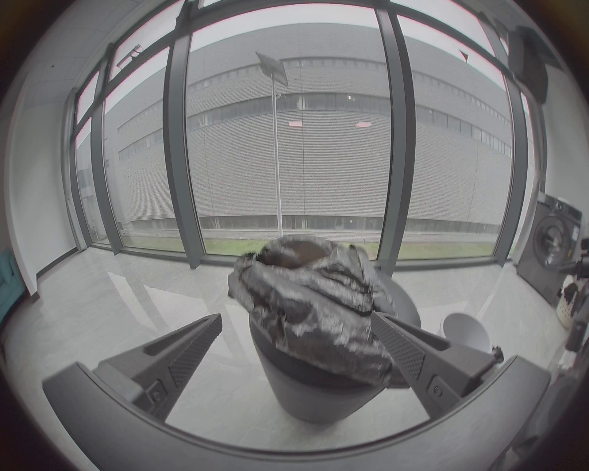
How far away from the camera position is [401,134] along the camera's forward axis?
0.469 m
